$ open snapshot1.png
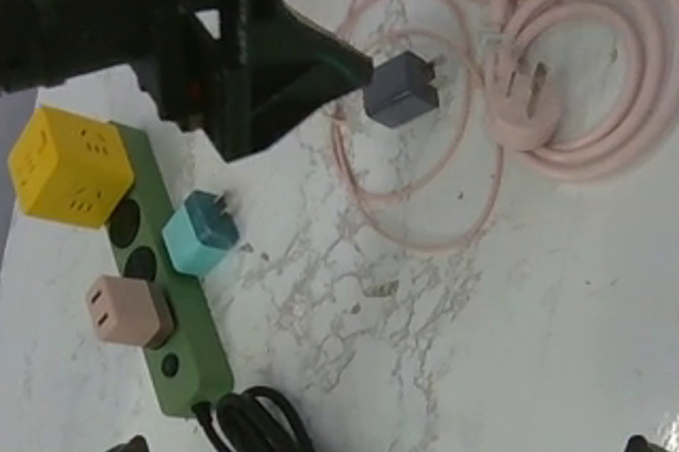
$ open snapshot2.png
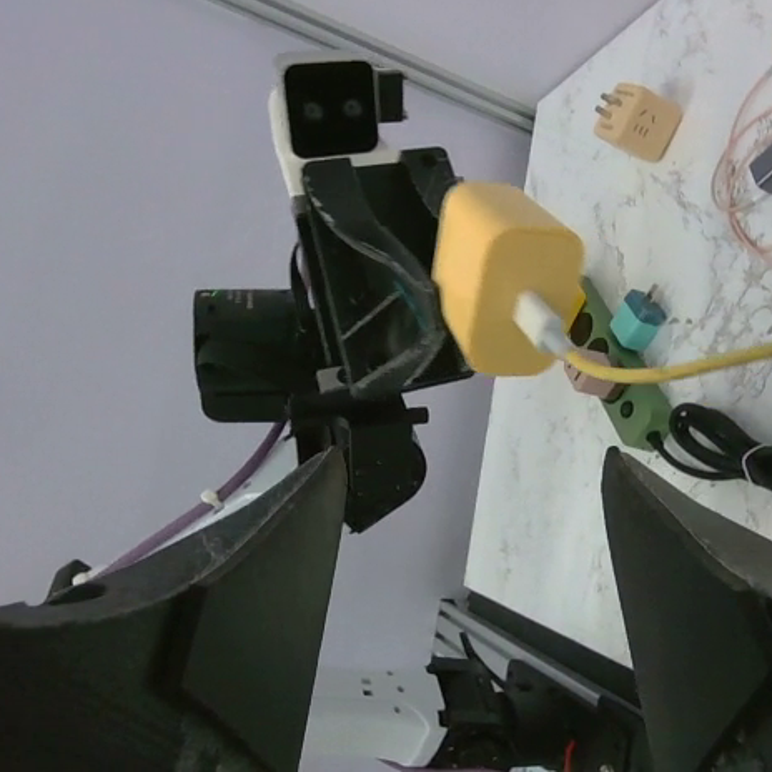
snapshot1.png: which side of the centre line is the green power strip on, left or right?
left
